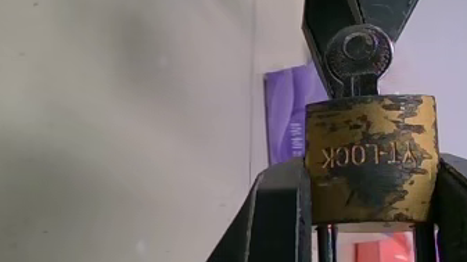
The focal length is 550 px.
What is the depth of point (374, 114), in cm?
9.7
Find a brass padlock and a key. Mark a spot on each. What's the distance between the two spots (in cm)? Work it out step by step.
Brass padlock: pixel (373, 161), depth ≈ 9.4 cm
Key: pixel (359, 57), depth ≈ 10.5 cm
Gap across the image ≈ 1.9 cm
Depth gap = 10.5 - 9.4 = 1.1 cm
Straight-line distance = sqrt(gap across the image^2 + depth gap^2) = sqrt(1.9^2 + 1.1^2) = 2.2 cm
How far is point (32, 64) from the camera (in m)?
0.157
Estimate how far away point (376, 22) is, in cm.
10.9
